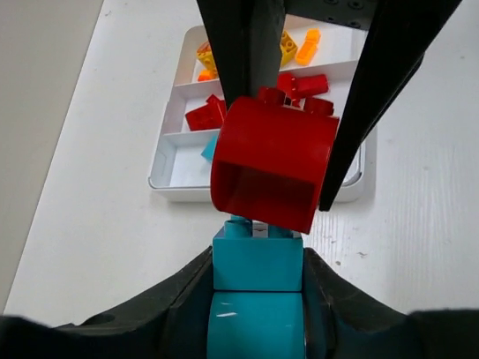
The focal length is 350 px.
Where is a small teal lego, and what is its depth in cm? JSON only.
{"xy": [255, 331], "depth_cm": 11.5}
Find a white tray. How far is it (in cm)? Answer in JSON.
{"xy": [178, 176], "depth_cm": 47.7}
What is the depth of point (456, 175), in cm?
37.1
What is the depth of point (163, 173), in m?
0.468
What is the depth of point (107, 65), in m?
0.607
